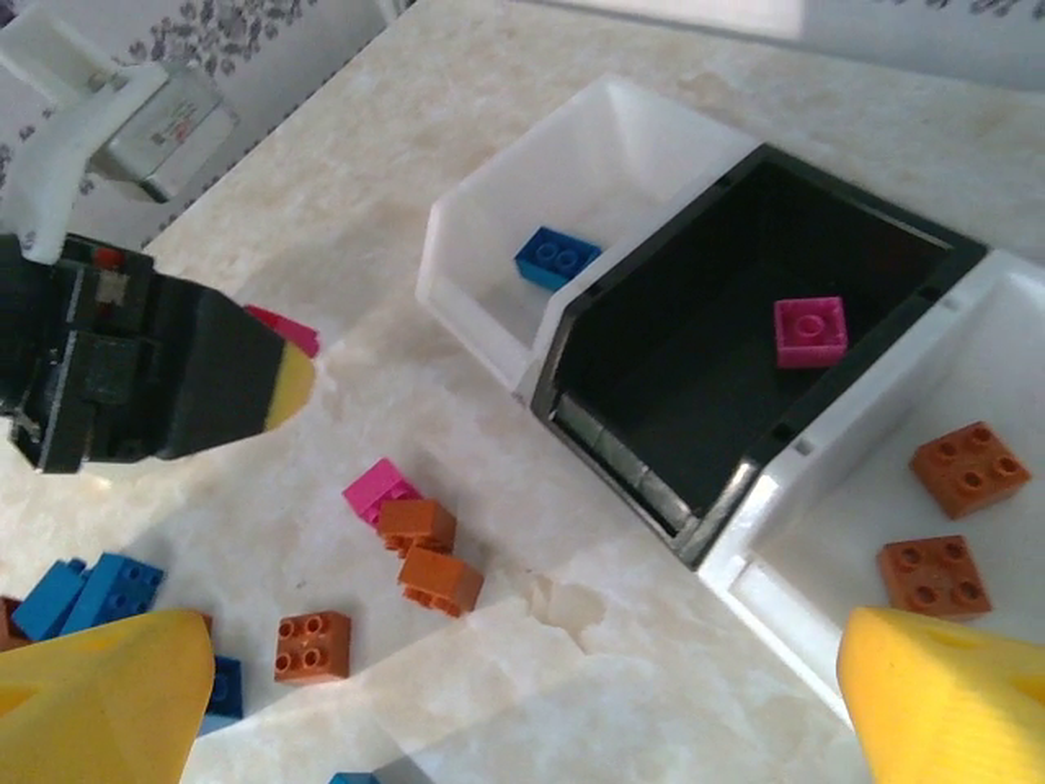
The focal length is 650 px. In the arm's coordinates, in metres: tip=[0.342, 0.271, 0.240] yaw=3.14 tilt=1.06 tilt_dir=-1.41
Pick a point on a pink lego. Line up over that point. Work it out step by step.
Pink lego: pixel (810, 325)
Where the gripper would land: (670, 759)
Offset right in the picture ≈ 0.101 m
Offset up in the picture ≈ 0.195 m
Picture right, in the arm's axes = (cos(yaw), sin(yaw)) = (cos(3.14), sin(3.14)) = (-1.000, 0.002)
Picture up, in the arm's axes = (-sin(yaw), cos(yaw)) = (-0.002, -1.000)
Move = offset right × picture right + offset up × picture up = 0.101 × (-1.000, 0.002) + 0.195 × (-0.002, -1.000) = (-0.101, -0.195) m
New position = tip + move = (0.342, 0.271) + (-0.101, -0.195) = (0.241, 0.076) m
Distance to move = √((-0.101)² + (-0.195)²) = 0.220 m
Already lined up (within 0.02 m)? 0.220 ≥ 0.02, so no
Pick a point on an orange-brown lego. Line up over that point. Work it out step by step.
Orange-brown lego: pixel (967, 466)
Where the gripper would land: (670, 759)
Offset right in the picture ≈ 0.146 m
Offset up in the picture ≈ 0.106 m
Picture right, in the arm's axes = (cos(yaw), sin(yaw)) = (cos(3.14), sin(3.14)) = (-1.000, 0.002)
Picture up, in the arm's axes = (-sin(yaw), cos(yaw)) = (-0.002, -1.000)
Move = offset right × picture right + offset up × picture up = 0.146 × (-1.000, 0.002) + 0.106 × (-0.002, -1.000) = (-0.146, -0.106) m
New position = tip + move = (0.342, 0.271) + (-0.146, -0.106) = (0.196, 0.165) m
Distance to move = √((-0.146)² + (-0.106)²) = 0.180 m
Already lined up (within 0.02 m)? 0.180 ≥ 0.02, so no
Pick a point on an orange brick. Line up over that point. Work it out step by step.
Orange brick: pixel (314, 644)
Where the gripper would land: (670, 759)
Offset right in the picture ≈ -0.170 m
Offset up in the picture ≈ 0.055 m
Picture right, in the arm's axes = (cos(yaw), sin(yaw)) = (cos(3.14), sin(3.14)) = (-1.000, 0.002)
Picture up, in the arm's axes = (-sin(yaw), cos(yaw)) = (-0.002, -1.000)
Move = offset right × picture right + offset up × picture up = -0.170 × (-1.000, 0.002) + 0.055 × (-0.002, -1.000) = (0.170, -0.055) m
New position = tip + move = (0.342, 0.271) + (0.170, -0.055) = (0.512, 0.216) m
Distance to move = √(0.170² + (-0.055)²) = 0.179 m
Already lined up (within 0.02 m)? 0.179 ≥ 0.02, so no
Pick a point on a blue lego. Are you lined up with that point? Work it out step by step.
Blue lego: pixel (552, 257)
Where the gripper would land: (670, 759)
Offset right in the picture ≈ -0.033 m
Offset up in the picture ≈ 0.275 m
Picture right, in the arm's axes = (cos(yaw), sin(yaw)) = (cos(3.14), sin(3.14)) = (-1.000, 0.002)
Picture up, in the arm's axes = (-sin(yaw), cos(yaw)) = (-0.002, -1.000)
Move = offset right × picture right + offset up × picture up = -0.033 × (-1.000, 0.002) + 0.275 × (-0.002, -1.000) = (0.032, -0.275) m
New position = tip + move = (0.342, 0.271) + (0.032, -0.275) = (0.374, -0.004) m
Distance to move = √(0.032² + (-0.275)²) = 0.277 m
Lined up (within 0.02 m)? 0.277 ≥ 0.02, so no
